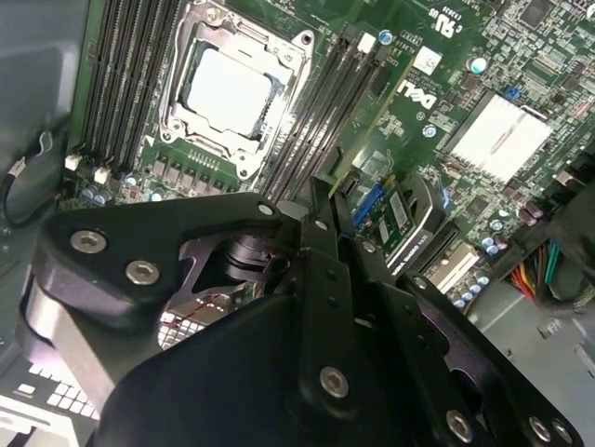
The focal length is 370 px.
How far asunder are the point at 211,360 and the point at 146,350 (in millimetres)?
13

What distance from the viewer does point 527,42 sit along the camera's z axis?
0.201 metres

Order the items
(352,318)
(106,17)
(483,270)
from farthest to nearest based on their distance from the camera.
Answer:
(483,270), (106,17), (352,318)

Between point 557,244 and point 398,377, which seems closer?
point 398,377

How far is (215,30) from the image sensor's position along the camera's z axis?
20.4 cm

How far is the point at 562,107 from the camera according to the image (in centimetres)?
21.7

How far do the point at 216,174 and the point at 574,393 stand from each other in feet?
0.822

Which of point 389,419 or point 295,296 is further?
point 295,296

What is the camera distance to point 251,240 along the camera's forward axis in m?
0.112

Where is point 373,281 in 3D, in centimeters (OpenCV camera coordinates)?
(2.2, 1.7, 10.6)

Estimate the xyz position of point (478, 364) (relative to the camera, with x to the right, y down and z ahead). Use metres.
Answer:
(0.048, 0.037, 0.095)

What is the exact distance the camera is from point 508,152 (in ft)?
0.724

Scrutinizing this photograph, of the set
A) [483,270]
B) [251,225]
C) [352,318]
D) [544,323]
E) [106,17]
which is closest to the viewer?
[352,318]

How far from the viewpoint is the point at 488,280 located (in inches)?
10.91

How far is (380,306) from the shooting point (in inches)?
3.76

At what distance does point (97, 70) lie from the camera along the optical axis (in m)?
0.223

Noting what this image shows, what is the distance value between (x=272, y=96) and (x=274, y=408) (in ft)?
0.630

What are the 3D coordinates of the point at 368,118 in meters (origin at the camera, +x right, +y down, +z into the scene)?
(0.045, -0.064, 0.229)

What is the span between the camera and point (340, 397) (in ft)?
0.202

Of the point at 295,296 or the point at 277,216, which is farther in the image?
the point at 277,216

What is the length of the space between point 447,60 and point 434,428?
0.204 metres

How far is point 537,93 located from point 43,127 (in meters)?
0.301

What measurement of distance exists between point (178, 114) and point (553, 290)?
0.259 meters
